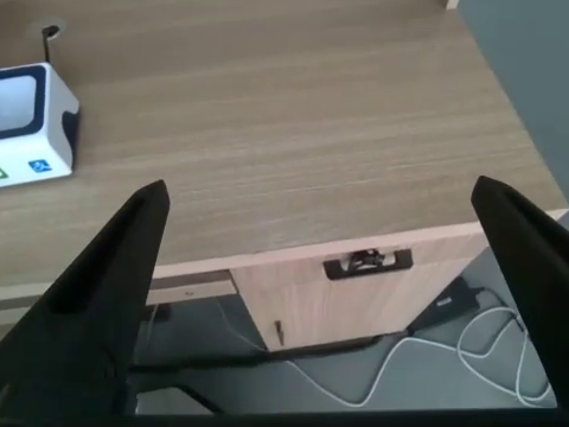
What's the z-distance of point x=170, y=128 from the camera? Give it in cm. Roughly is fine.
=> Maybe 44 cm.
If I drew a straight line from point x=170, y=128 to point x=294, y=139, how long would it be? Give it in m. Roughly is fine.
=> Around 0.14 m.
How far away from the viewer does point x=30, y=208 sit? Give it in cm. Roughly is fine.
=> Its depth is about 39 cm.
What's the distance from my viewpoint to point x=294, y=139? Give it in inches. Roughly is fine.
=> It's about 17 in away.
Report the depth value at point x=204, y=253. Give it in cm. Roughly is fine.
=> 37 cm.
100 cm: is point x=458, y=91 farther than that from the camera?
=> no
